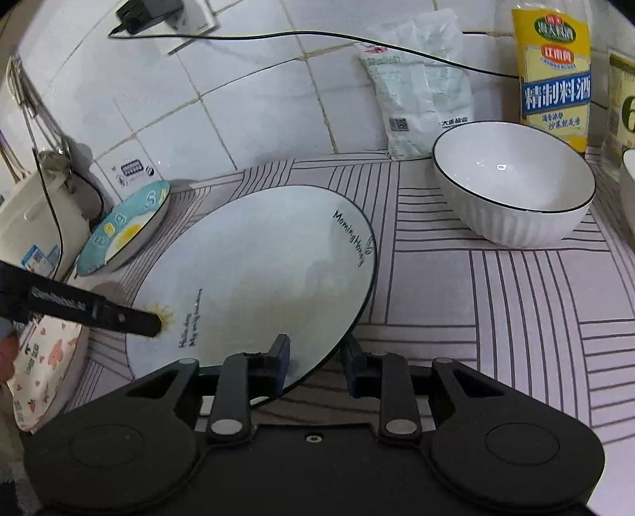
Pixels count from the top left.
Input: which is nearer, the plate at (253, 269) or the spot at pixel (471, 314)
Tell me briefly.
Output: Should be the spot at pixel (471, 314).
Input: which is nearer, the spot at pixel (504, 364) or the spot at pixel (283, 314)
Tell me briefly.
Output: Should be the spot at pixel (504, 364).
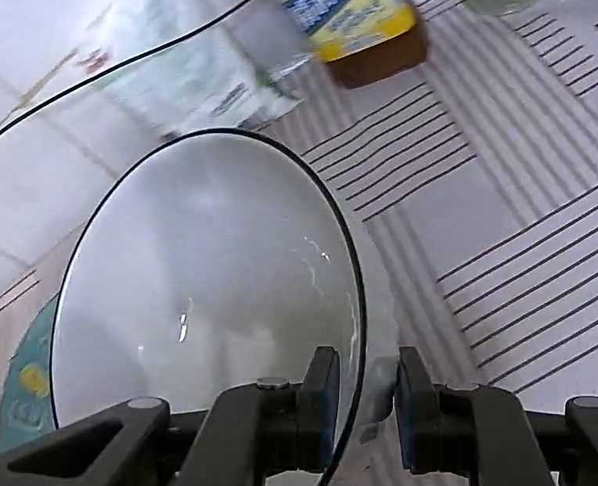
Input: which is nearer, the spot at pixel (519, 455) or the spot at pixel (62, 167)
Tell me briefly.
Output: Should be the spot at pixel (519, 455).
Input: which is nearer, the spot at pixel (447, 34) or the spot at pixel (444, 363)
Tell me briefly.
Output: Should be the spot at pixel (444, 363).
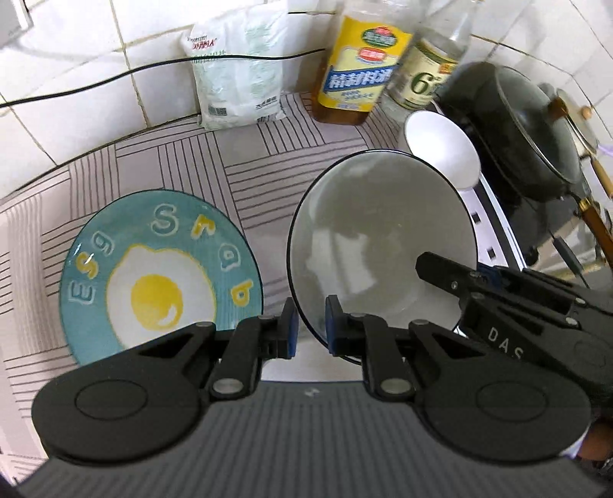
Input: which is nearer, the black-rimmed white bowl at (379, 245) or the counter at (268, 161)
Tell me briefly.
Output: Should be the black-rimmed white bowl.
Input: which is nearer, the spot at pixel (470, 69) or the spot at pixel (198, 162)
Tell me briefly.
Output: Should be the spot at pixel (198, 162).
